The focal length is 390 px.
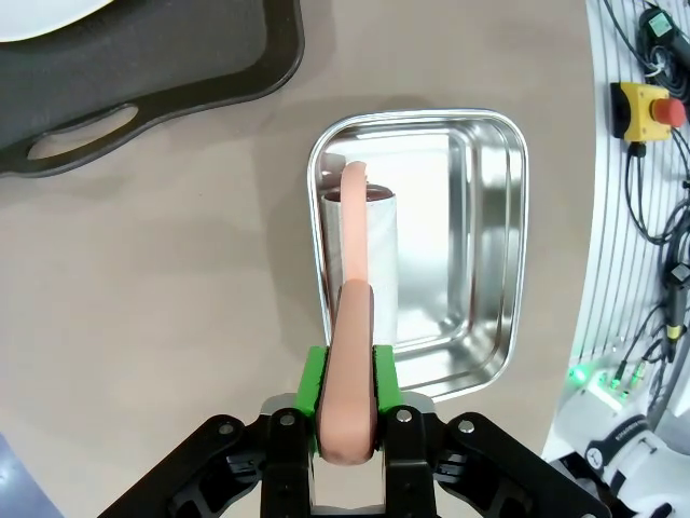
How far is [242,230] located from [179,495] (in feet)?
0.621

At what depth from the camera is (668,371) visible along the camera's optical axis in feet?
2.140

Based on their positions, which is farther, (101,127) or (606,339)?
(606,339)

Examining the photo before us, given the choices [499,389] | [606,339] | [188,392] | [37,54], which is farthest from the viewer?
[606,339]

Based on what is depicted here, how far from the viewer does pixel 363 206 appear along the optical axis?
184 millimetres

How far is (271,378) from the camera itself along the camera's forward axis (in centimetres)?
28.8

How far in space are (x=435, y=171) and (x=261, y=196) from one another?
11.7cm

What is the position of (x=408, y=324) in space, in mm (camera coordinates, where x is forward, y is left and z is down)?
(294, -49, 45)

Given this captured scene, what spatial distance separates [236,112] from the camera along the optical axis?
0.221 meters

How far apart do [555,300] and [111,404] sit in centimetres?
39.5

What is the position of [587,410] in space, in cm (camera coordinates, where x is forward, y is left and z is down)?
(54.0, -40.9, 24.5)

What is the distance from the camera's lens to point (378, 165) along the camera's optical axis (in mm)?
246

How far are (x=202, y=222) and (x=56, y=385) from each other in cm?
20.0

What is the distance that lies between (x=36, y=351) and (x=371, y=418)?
0.958 ft

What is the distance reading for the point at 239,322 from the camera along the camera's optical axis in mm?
268

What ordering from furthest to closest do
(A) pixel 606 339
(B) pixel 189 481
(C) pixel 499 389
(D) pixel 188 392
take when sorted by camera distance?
(A) pixel 606 339 → (C) pixel 499 389 → (D) pixel 188 392 → (B) pixel 189 481

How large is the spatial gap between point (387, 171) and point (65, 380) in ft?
0.994

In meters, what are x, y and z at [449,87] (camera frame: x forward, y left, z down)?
(0.238, -0.070, -0.118)

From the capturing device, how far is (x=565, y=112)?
10.14 inches

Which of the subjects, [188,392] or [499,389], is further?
[499,389]

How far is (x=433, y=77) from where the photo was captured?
0.234m

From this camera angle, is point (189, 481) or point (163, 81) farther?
point (163, 81)

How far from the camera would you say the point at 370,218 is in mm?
207
